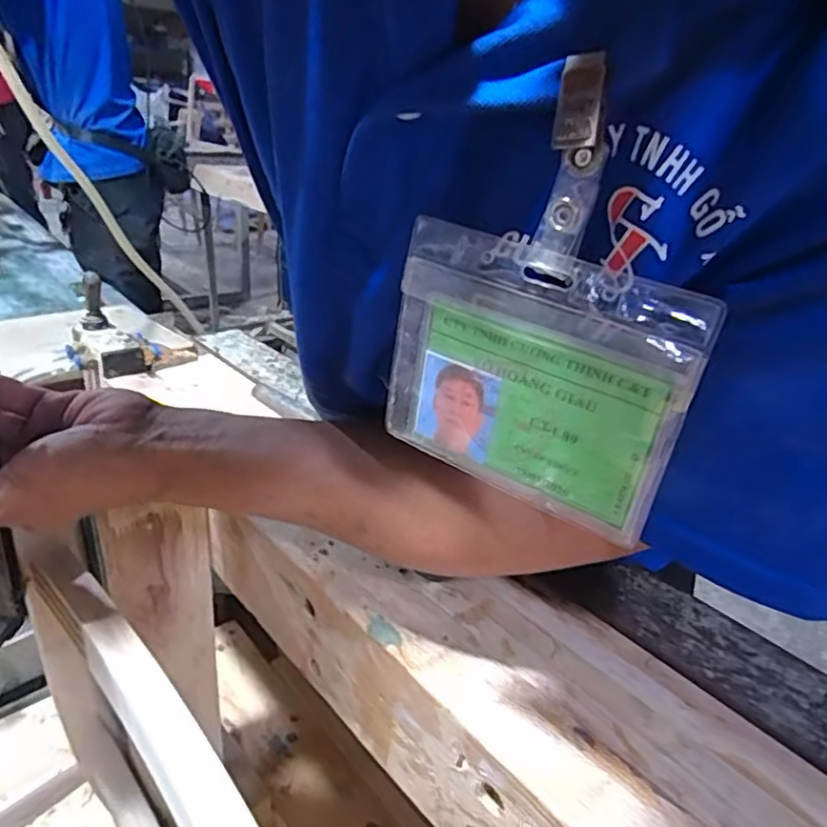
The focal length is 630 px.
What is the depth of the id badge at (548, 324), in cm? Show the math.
Opposite edges: (605, 56), (448, 463)
Real span ≈ 13.6 cm
Apparent span = √((605 - 448)² + (463 - 56)²) = 436 px
Depth = focal length · real span / apparent span = 630 · 13.6 / 436 = 19.7 cm
